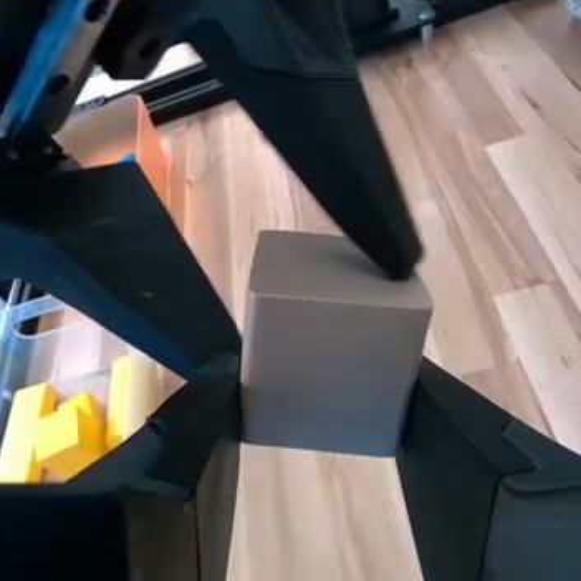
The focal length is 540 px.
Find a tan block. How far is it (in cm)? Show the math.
Pixel: (331, 358)
Edge pixels: (241, 335), (421, 353)
Size in pixels = sqrt((421 - 241)^2 + (353 - 335)^2) = 181 px
Actual size: about 3.0 cm
Distance from the camera = focal length * actual size / size in pixels = 540 * 3.0 / 181 = 9.0 cm
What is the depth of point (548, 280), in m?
0.343
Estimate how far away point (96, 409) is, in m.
0.379
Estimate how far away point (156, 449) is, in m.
0.067
